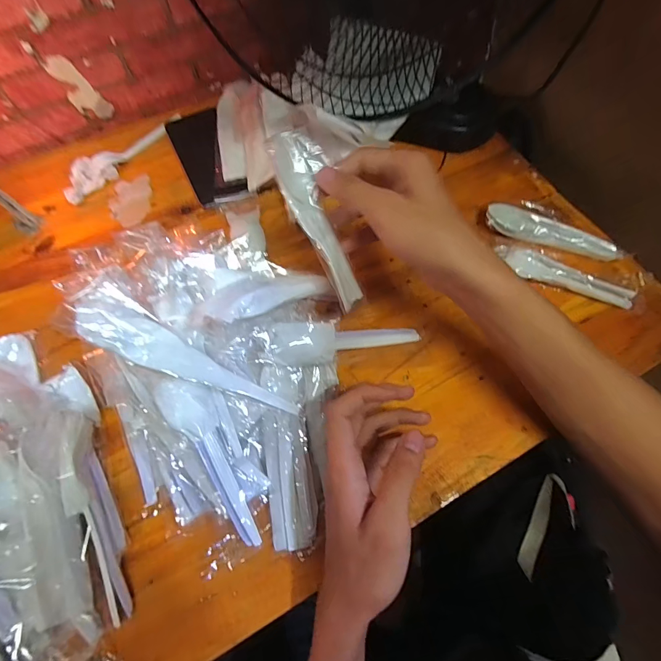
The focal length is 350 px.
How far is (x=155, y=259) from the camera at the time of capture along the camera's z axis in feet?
1.050

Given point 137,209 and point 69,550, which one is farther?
point 137,209

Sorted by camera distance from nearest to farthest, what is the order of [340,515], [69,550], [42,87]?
[340,515]
[69,550]
[42,87]

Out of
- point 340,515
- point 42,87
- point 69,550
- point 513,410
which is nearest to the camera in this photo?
point 340,515

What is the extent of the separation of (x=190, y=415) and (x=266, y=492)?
0.291 feet

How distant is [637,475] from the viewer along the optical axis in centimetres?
25.2

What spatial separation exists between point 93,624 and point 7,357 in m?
0.239

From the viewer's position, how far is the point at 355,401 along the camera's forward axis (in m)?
0.256

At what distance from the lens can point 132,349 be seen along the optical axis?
0.251m

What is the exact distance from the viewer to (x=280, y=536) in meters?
0.280

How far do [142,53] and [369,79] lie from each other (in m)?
0.287

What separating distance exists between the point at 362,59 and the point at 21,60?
384mm

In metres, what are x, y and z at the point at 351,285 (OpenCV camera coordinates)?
(0.020, -0.043, 0.332)

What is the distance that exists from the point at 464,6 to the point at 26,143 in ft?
2.277

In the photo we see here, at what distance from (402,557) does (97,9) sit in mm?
606

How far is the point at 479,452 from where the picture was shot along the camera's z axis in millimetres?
313

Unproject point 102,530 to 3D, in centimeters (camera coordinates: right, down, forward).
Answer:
(-17.5, 15.4, 27.1)

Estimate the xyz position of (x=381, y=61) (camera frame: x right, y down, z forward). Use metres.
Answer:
(0.059, -0.312, 0.409)

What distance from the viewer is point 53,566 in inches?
9.87

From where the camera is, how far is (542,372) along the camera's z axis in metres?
0.256

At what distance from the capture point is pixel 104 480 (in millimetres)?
296

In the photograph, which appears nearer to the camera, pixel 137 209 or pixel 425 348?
pixel 425 348

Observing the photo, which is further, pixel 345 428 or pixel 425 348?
pixel 425 348
